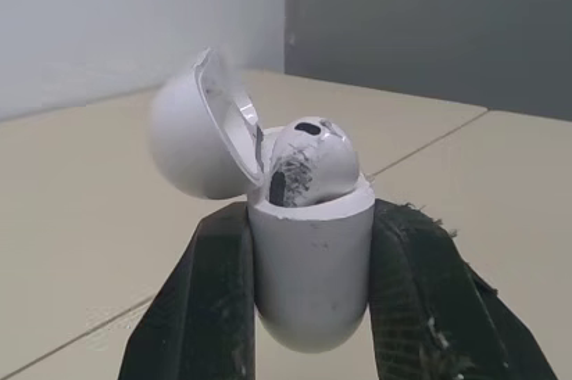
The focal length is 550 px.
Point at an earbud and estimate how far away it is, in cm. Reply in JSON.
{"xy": [314, 162], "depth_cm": 8.0}
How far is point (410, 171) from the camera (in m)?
0.47
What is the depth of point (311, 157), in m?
0.08
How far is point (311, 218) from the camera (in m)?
0.08
